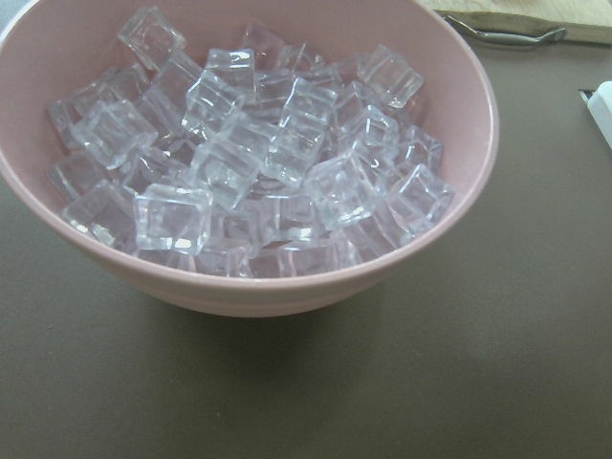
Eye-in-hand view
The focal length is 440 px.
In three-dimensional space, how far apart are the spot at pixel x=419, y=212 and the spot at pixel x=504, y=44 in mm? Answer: 286 mm
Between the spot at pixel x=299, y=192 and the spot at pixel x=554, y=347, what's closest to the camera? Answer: the spot at pixel x=299, y=192
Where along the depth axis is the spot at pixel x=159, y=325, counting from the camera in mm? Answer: 216 mm
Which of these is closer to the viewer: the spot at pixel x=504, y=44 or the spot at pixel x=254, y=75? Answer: the spot at pixel x=254, y=75
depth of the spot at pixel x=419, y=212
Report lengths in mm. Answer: 184 mm
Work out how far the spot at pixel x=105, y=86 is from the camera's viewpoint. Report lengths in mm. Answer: 210 mm
